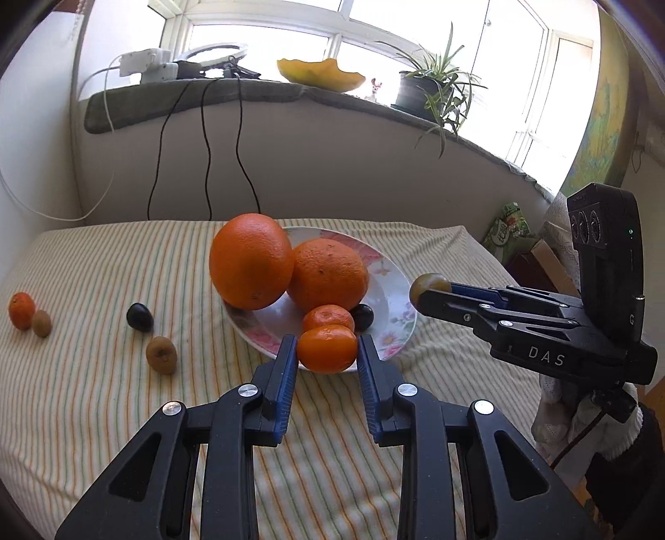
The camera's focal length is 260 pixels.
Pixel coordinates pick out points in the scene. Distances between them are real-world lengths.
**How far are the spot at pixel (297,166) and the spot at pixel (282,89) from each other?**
about 157 millimetres

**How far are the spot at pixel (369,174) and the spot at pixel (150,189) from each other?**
about 446 millimetres

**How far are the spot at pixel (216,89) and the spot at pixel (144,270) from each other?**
about 315 millimetres

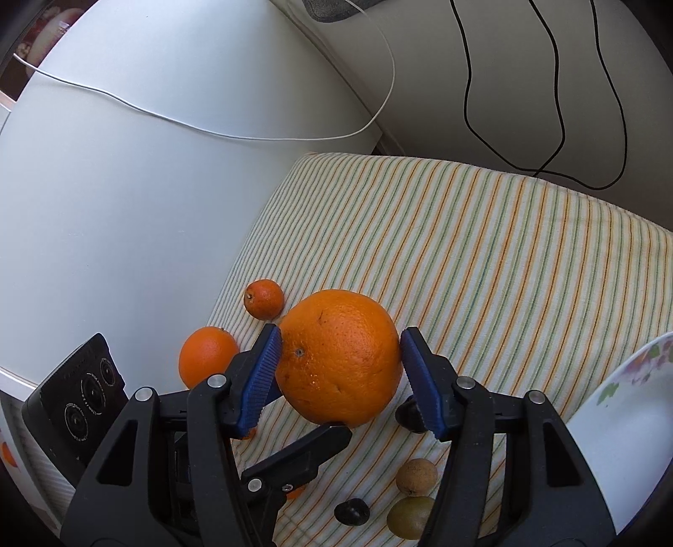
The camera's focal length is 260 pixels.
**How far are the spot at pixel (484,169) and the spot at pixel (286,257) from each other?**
about 202 millimetres

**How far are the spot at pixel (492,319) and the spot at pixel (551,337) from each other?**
about 41 millimetres

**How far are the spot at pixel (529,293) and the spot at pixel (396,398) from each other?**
about 107 millimetres

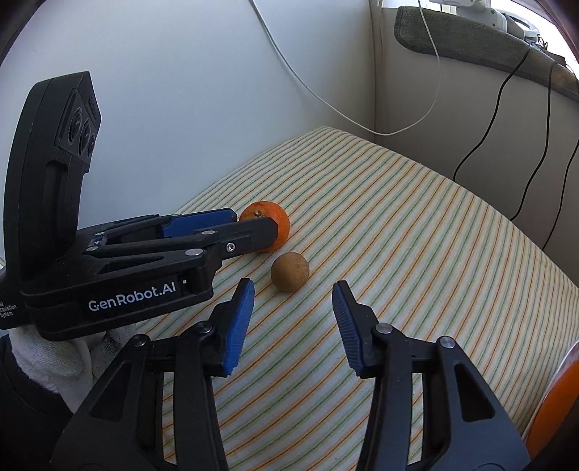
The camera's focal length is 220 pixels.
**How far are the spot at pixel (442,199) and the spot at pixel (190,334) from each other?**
about 219 millimetres

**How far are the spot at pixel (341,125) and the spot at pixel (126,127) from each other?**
about 308 millimetres

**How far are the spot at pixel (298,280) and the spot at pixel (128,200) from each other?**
about 188 millimetres

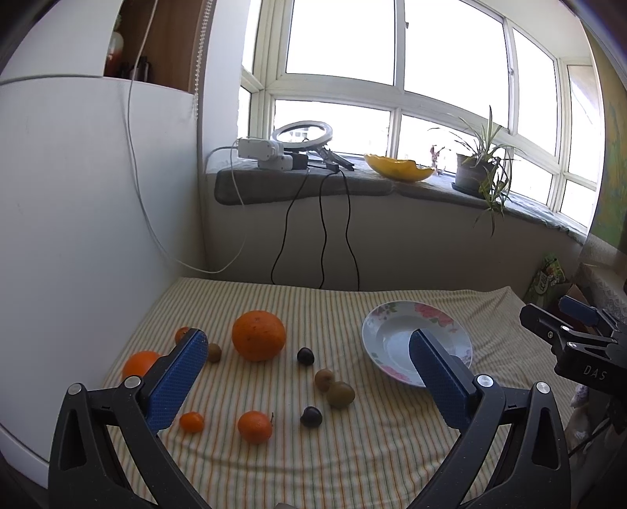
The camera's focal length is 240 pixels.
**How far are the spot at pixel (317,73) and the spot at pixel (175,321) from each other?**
about 1276 millimetres

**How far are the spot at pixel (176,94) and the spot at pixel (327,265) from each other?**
about 531 millimetres

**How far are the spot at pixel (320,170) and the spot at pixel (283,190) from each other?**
about 112 millimetres

